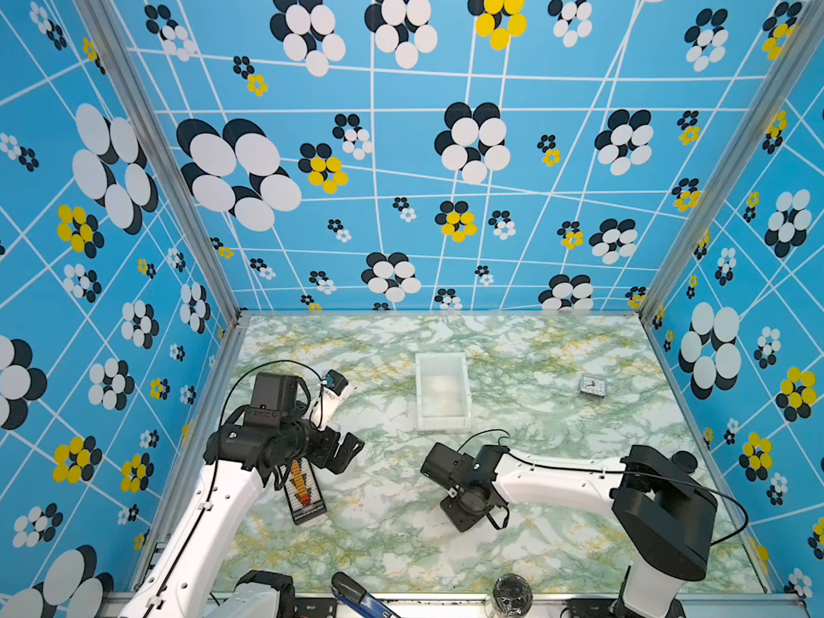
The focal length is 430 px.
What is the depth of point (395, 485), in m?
0.91
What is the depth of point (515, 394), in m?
1.05
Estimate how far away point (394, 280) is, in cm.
118.9
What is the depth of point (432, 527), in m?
0.85
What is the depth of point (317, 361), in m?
1.12
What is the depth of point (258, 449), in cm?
52.5
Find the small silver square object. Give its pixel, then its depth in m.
(593, 385), 1.042 m
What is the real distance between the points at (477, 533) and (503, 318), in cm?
60.0
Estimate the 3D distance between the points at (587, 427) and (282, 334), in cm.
81.5
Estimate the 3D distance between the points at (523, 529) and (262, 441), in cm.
56.9
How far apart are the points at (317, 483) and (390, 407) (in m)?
0.24
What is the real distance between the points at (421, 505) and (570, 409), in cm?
42.2
